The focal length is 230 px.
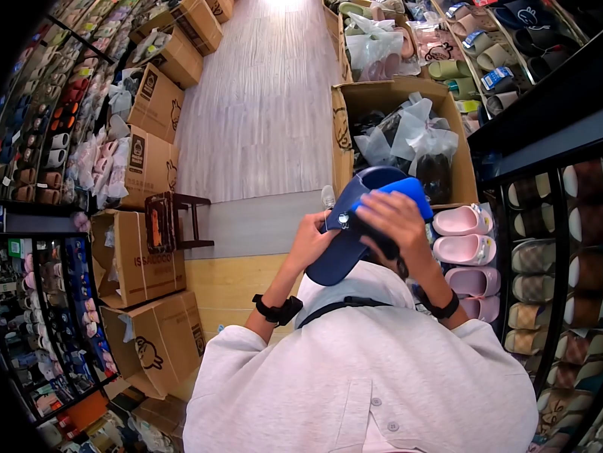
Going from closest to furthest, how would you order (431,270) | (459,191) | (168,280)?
1. (431,270)
2. (459,191)
3. (168,280)

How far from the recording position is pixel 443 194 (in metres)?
0.824

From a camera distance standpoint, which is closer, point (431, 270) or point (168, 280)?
point (431, 270)

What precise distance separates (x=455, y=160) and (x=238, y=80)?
6.206ft

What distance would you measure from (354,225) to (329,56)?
1978 mm

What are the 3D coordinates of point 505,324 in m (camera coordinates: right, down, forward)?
(0.687, 0.344, 0.507)

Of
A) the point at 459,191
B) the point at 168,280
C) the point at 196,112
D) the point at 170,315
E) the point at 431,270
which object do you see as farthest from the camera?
the point at 196,112

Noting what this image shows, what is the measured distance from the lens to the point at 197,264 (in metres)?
1.713

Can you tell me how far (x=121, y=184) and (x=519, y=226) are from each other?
6.421 ft

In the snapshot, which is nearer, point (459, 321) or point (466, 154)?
point (459, 321)

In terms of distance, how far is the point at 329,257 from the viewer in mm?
447

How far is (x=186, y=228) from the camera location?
1.721m

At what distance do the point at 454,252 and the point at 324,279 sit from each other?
0.478 metres

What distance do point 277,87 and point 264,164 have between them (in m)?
0.722

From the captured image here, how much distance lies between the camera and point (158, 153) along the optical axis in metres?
1.495

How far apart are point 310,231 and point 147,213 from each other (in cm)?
130.8

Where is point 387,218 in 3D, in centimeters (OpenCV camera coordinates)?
(13.0, -1.2, 33.7)

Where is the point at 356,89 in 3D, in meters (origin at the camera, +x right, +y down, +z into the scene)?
(0.200, -0.541, 0.778)

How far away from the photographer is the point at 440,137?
748mm

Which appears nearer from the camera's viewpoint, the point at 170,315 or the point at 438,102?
the point at 438,102

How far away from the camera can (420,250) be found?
33.2 centimetres

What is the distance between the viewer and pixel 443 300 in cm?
36.0

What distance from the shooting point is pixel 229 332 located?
412 mm
